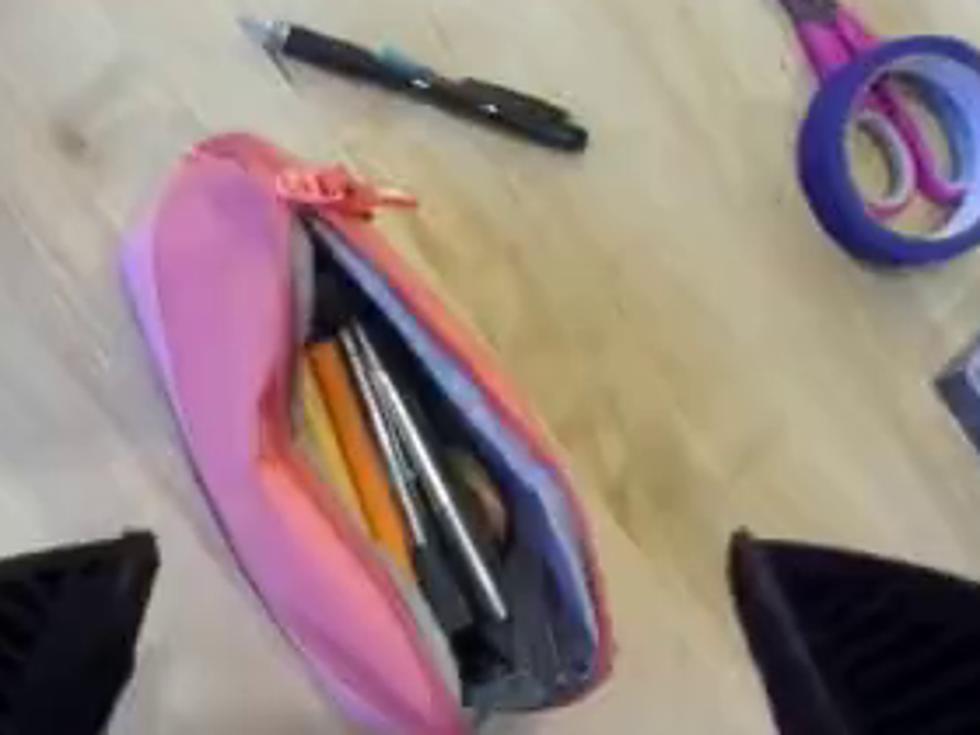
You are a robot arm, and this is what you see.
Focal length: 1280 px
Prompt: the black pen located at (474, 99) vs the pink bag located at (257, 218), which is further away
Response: the black pen

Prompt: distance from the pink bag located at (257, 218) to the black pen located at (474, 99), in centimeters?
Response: ~14.7 centimeters

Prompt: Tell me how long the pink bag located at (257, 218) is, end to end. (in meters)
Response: ~0.222 meters

